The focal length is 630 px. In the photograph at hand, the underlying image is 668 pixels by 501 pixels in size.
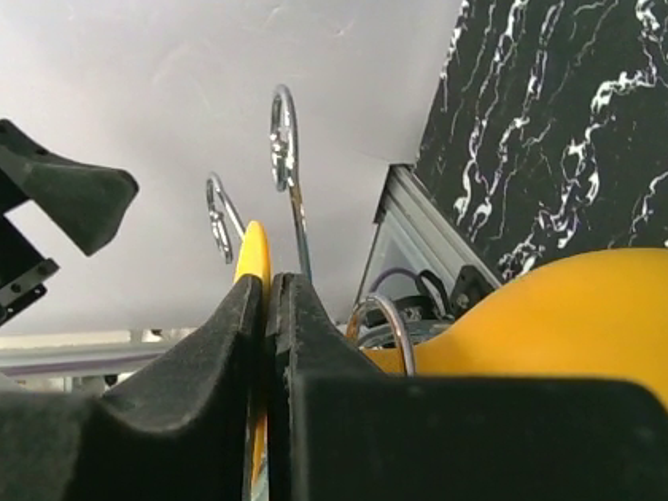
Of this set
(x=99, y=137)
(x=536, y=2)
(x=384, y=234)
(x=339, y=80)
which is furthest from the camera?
(x=384, y=234)

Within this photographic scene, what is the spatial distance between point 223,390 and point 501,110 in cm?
61.2

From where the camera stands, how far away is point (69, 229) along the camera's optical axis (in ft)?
1.174

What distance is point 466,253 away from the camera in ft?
2.311

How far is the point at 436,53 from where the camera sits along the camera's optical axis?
2.430ft

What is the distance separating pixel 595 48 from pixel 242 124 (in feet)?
1.295

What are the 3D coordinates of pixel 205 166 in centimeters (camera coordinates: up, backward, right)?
(10.4, -75.7, -15.7)

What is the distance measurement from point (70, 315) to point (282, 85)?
0.421 m

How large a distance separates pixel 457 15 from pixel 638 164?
1.032 feet

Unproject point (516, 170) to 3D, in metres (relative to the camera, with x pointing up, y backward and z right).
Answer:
(0.079, -0.621, 0.179)

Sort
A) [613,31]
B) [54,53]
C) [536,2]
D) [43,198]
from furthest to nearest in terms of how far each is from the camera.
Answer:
[54,53], [536,2], [613,31], [43,198]

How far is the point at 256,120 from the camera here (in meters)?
0.741

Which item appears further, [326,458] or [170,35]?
[170,35]

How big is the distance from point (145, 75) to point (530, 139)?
0.409 m

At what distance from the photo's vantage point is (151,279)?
2.741 ft

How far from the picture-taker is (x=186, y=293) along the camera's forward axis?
86.8 centimetres

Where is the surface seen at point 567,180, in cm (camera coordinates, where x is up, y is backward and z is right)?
(6.2, -55.7, 20.5)

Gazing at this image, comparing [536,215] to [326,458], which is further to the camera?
[536,215]

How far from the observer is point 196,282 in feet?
2.824

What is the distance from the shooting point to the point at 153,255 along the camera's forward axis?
0.813 meters

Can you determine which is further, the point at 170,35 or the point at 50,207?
the point at 170,35

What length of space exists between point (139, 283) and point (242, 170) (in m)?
0.213

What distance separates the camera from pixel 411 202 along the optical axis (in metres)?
0.817
